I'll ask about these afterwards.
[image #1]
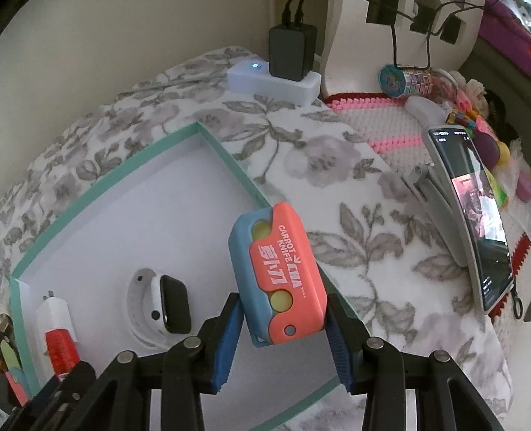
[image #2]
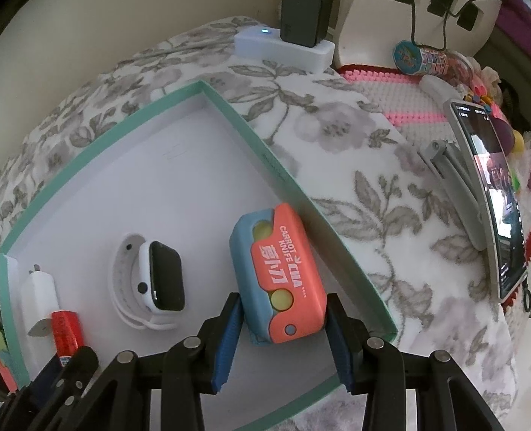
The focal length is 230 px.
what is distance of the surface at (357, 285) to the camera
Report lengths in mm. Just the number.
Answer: 113
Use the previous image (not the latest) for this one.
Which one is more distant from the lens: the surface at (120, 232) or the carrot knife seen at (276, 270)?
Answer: surface at (120, 232)
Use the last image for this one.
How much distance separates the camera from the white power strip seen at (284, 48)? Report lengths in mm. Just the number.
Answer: 211
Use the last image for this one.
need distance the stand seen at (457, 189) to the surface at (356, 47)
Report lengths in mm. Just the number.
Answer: 212
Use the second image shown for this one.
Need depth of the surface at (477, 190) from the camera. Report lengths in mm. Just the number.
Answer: 115
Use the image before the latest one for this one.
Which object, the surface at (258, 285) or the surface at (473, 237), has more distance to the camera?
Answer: surface at (473, 237)
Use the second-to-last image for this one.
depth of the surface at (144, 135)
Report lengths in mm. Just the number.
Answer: 245
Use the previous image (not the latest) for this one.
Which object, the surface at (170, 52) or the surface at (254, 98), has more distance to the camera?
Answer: surface at (170, 52)
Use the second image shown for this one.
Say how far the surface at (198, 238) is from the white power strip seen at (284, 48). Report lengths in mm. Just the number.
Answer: 221
